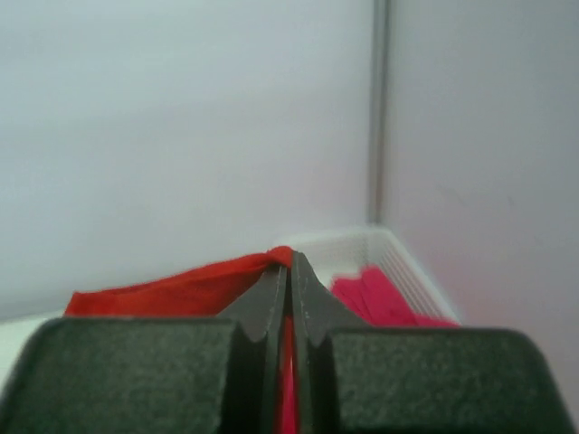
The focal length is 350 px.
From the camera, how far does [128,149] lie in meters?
0.680

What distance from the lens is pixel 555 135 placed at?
344 mm

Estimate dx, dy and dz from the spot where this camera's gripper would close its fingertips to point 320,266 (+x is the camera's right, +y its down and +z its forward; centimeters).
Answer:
(7.2, 8.6, 67.6)

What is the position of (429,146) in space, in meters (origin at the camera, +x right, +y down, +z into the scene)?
(0.228, -0.125, 0.578)

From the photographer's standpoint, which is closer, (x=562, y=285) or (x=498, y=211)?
(x=562, y=285)

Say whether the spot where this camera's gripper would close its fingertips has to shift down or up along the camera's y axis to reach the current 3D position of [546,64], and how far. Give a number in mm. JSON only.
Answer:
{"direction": "up", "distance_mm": 172}

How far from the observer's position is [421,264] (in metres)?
0.673

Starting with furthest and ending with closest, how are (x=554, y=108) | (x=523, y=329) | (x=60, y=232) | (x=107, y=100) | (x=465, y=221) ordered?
(x=60, y=232)
(x=107, y=100)
(x=465, y=221)
(x=523, y=329)
(x=554, y=108)

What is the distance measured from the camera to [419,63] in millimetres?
566

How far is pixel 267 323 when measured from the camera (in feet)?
0.257

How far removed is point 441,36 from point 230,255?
0.602 metres

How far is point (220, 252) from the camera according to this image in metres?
0.829

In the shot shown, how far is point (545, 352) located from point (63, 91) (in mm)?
811

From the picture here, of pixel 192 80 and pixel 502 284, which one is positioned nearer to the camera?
pixel 502 284

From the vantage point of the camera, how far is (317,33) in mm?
640

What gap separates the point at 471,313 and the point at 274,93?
51.3cm

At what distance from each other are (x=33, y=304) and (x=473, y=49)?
990mm

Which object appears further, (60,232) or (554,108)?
(60,232)

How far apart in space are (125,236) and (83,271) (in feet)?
0.444

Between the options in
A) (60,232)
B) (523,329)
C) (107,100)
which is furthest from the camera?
(60,232)

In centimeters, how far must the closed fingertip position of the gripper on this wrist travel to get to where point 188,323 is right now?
11.6

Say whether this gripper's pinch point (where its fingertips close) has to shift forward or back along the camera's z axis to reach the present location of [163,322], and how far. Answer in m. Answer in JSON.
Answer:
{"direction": "back", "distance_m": 0.115}

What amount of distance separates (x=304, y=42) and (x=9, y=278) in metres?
0.797

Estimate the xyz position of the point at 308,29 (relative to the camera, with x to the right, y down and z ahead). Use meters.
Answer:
(0.032, -0.348, 0.634)

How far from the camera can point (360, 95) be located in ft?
2.324

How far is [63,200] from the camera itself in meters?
0.705

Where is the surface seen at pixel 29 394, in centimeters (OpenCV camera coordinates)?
(-2.2, 1.5, 3.0)
